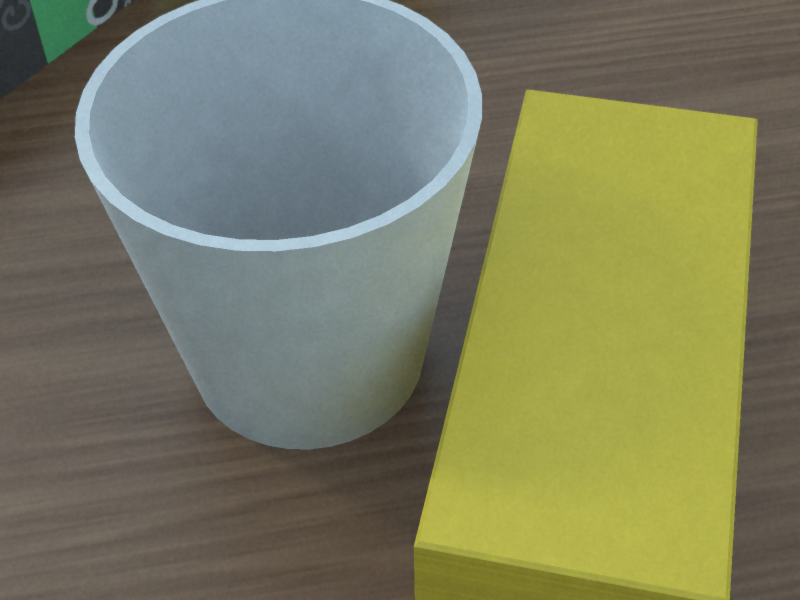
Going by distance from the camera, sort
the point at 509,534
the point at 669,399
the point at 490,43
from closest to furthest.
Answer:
the point at 509,534 → the point at 669,399 → the point at 490,43

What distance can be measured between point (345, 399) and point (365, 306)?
3.8cm

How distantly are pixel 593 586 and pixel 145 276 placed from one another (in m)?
0.12

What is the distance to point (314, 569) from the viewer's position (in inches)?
11.53

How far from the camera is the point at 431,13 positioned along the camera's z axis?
433 millimetres

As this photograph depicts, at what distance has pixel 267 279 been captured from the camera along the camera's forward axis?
0.25 metres

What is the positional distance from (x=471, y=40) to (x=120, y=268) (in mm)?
145

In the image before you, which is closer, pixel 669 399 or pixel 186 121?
pixel 669 399

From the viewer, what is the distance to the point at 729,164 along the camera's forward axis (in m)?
0.31

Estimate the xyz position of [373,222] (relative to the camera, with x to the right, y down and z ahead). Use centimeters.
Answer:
(-0.5, -1.5, 24.6)

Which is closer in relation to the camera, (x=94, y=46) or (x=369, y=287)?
(x=369, y=287)

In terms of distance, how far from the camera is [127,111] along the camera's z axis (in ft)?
0.94

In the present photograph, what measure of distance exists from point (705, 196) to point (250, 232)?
0.12 meters

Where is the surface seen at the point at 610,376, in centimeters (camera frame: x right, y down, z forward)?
(4.5, 1.6, 27.1)

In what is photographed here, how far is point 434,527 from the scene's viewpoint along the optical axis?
247mm

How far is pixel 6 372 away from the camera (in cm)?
33.3

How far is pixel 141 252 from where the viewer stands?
261 millimetres

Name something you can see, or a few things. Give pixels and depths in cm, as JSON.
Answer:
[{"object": "cup", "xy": [288, 165], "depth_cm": 32.8}]
